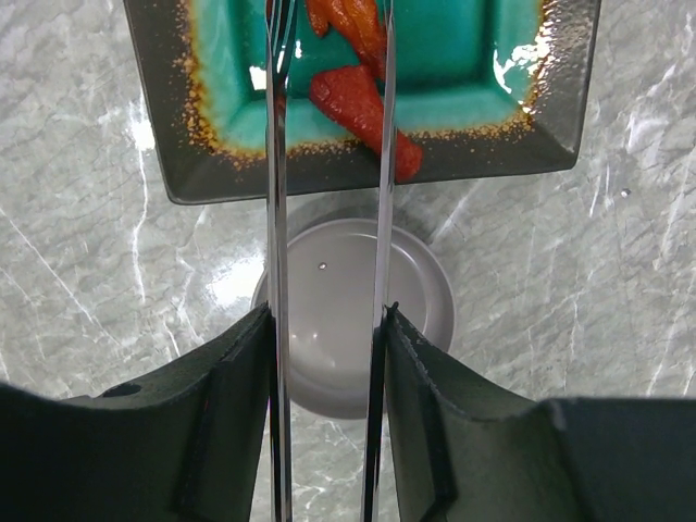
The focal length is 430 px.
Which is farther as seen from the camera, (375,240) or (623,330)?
(623,330)

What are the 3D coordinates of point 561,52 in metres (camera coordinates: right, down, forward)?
(0.102, -0.101, 0.201)

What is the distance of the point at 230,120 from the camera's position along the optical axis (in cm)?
20.3

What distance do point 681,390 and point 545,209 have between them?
0.625 ft

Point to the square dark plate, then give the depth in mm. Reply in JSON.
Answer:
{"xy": [219, 179], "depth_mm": 205}

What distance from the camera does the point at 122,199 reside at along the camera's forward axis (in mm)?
227

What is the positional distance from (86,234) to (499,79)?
0.763 feet

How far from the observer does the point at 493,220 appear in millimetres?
249

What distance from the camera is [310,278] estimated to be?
24.5cm

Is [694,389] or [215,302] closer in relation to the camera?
[215,302]

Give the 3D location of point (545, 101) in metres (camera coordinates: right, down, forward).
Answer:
(0.099, -0.080, 0.209)

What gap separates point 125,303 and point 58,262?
42 millimetres

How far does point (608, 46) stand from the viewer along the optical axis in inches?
8.63

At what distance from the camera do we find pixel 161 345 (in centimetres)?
26.1

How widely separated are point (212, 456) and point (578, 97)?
0.726 feet

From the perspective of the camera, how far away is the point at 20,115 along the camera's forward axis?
0.684 ft

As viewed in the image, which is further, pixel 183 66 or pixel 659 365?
pixel 659 365

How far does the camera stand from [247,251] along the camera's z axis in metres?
0.244

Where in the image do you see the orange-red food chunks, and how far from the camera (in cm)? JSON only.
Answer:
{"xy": [353, 98], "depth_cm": 19.0}
